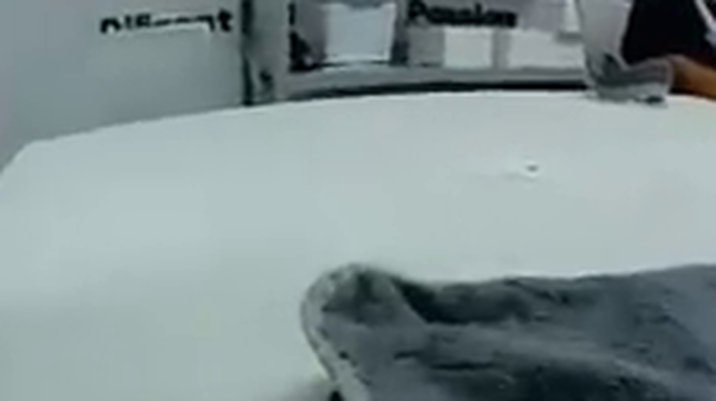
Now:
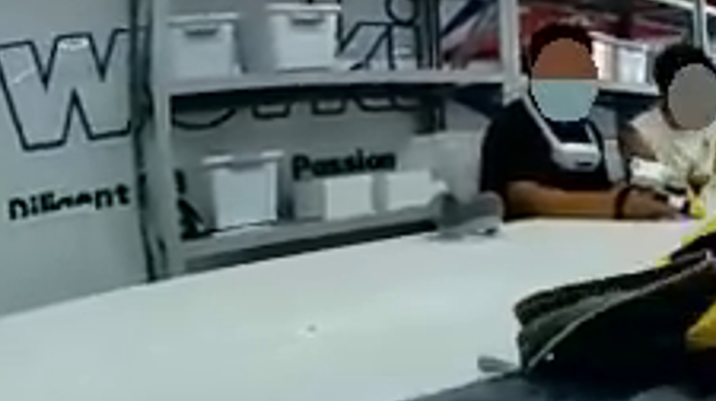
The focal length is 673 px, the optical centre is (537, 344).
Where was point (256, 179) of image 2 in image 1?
[373, 18]
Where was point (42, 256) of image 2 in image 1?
[133, 77]
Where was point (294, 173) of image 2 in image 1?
[409, 17]
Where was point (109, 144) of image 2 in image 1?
out of view
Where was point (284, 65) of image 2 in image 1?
out of view
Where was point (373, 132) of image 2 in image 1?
out of view
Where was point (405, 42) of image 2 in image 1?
out of view
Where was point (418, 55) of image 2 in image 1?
out of view
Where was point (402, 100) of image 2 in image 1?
out of view
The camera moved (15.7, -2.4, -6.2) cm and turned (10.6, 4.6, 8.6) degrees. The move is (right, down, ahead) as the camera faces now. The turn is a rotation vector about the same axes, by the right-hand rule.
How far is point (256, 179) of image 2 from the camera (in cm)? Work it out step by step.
Match in image 1: (373, 18)
Lens distortion: too large to triangulate
Depth by eye ≈ 224.0 cm
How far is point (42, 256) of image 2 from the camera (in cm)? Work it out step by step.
Match in image 1: (133, 77)
Lens distortion: too large to triangulate
Depth by eye ≈ 207.3 cm
